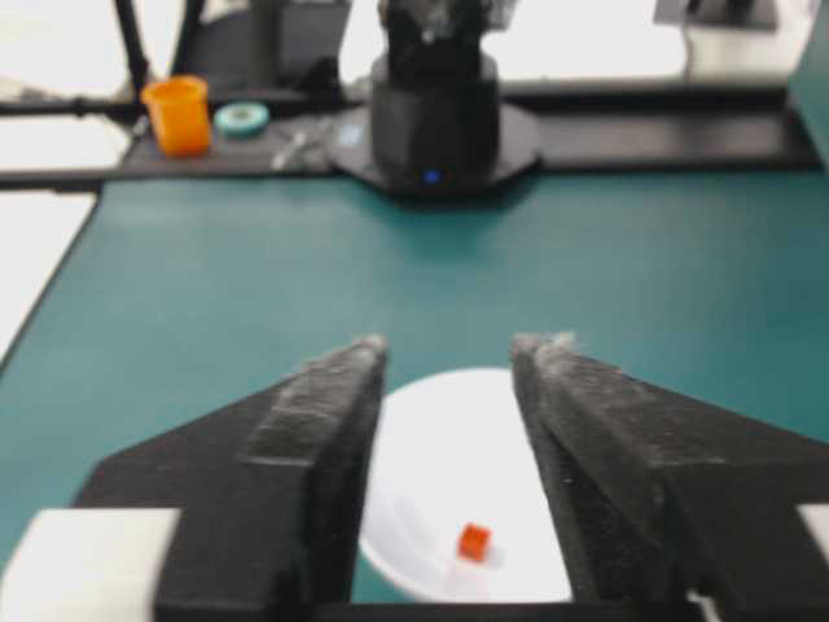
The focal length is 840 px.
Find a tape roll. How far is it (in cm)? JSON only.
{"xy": [241, 117], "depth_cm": 91.2}
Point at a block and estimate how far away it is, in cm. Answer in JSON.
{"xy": [473, 543], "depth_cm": 43.5}
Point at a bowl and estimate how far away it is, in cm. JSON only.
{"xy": [441, 441], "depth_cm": 48.1}
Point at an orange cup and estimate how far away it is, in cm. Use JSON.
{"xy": [175, 114], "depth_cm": 83.7}
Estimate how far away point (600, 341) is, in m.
0.603
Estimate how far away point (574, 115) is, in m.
0.912
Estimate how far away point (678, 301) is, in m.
0.641
